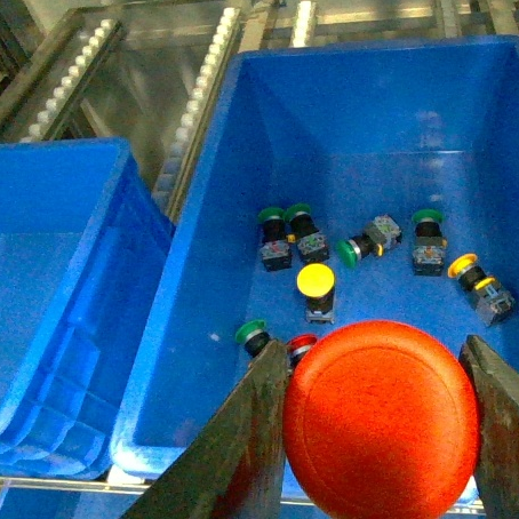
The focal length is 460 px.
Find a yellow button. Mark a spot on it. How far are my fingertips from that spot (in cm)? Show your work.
Where the fingertips would meet: pixel (367, 345), depth ≈ 10.2 cm
Yellow button: pixel (317, 279), depth ≈ 47.5 cm
Forward = object depth - fingertip depth = 47.5 - 10.2 = 37.3 cm
Right of the fingertips ≈ -1.9 cm
Down from the fingertips ≈ 1.0 cm
Distance = √(forward² + right² + down²) = √(37.3² + (-1.9)² + 1.0²) = 37.4 cm
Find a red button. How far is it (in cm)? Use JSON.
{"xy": [382, 410], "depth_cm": 8.4}
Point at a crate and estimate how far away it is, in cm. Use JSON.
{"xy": [278, 152], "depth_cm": 67.7}
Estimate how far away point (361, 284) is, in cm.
55.3
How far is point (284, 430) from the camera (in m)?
0.07
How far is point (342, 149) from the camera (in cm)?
67.6
